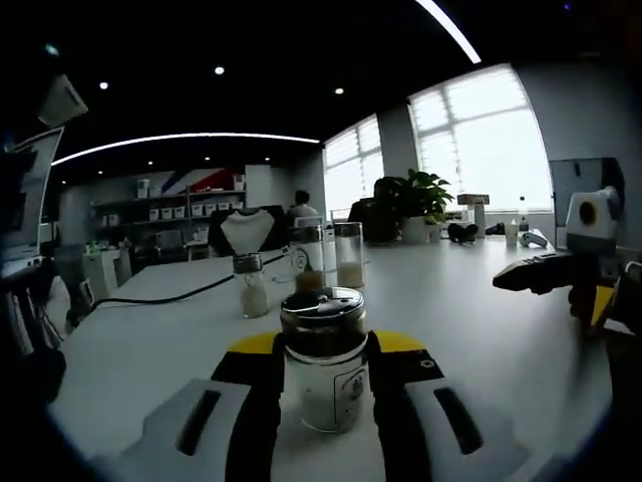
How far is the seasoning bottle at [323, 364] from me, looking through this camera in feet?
Roughly 0.3 ft.
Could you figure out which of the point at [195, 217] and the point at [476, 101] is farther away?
The point at [195, 217].
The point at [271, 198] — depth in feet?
Roughly 17.0 ft.
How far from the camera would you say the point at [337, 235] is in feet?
Roughly 1.3 ft.
